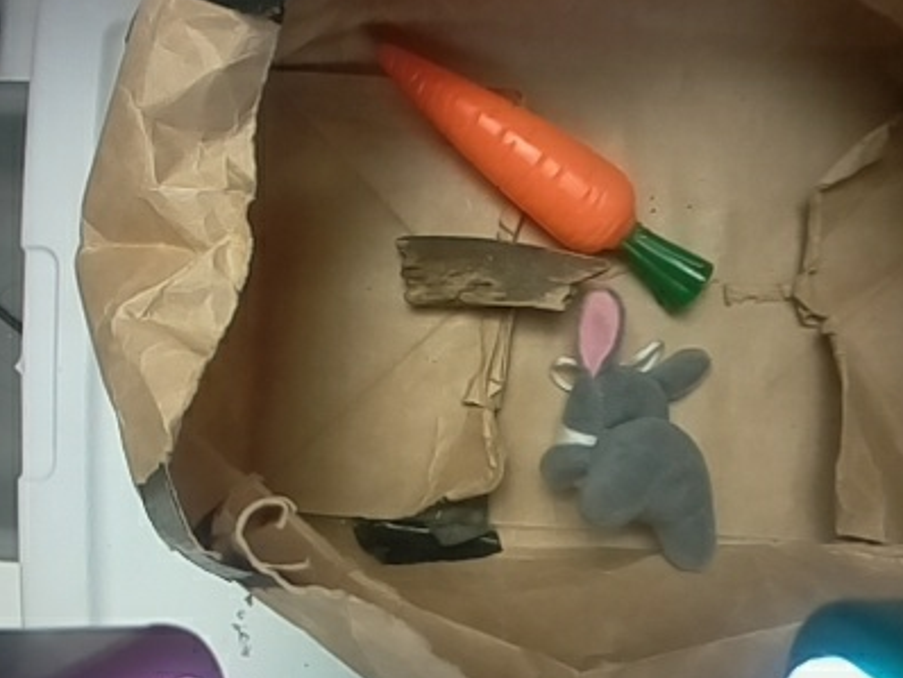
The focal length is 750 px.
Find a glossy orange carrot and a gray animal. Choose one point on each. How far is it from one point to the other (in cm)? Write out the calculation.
Glossy orange carrot: at (577, 196), depth ~ 22.9 cm
Gray animal: at (638, 468), depth ~ 21.2 cm
Difference in the image plane ~ 8.4 cm
Depth difference = 22.9 - 21.2 = 1.7 cm
Distance = sqrt(difference in the image plane**2 + depth difference**2) = sqrt(8.4**2 + 1.7**2) = 8.6 cm
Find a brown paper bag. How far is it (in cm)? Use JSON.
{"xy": [849, 82], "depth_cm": 24.5}
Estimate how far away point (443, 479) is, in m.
0.25
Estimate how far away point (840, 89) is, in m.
0.24
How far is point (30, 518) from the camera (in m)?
0.26
